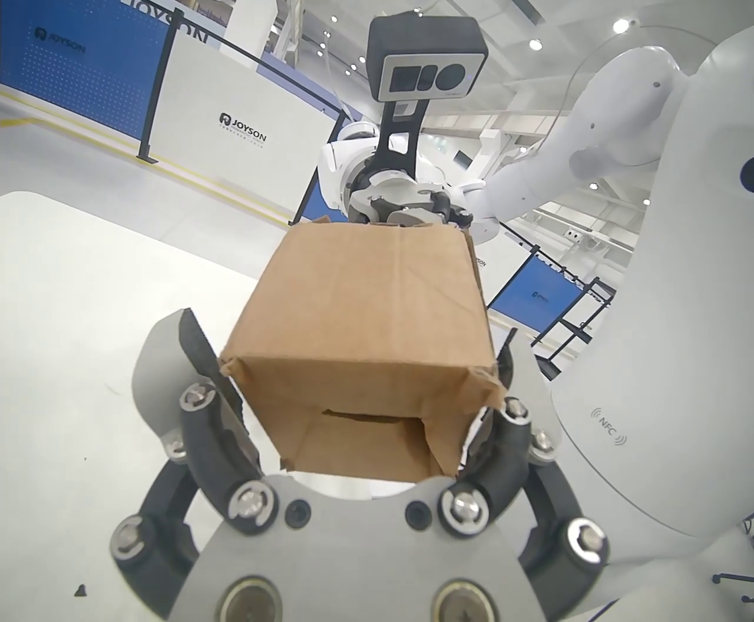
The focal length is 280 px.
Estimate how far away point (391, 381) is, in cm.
7.6
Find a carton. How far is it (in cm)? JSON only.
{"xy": [360, 305], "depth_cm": 8.3}
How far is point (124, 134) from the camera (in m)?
2.256
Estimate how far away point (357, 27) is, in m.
4.604
